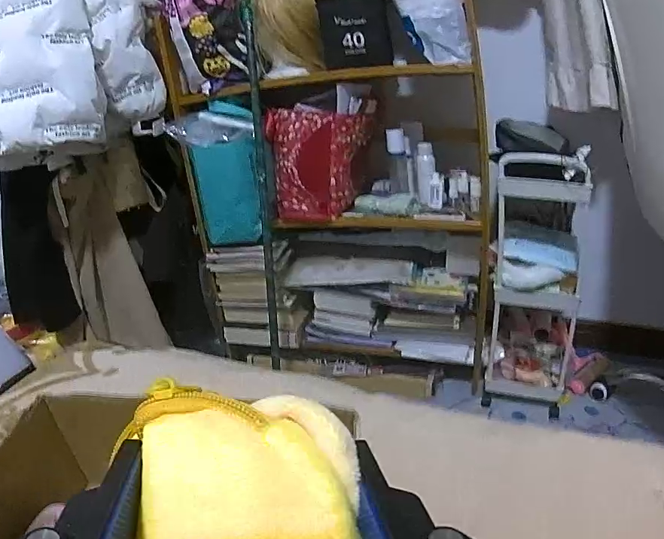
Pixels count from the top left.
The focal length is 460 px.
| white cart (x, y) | [533, 278] |
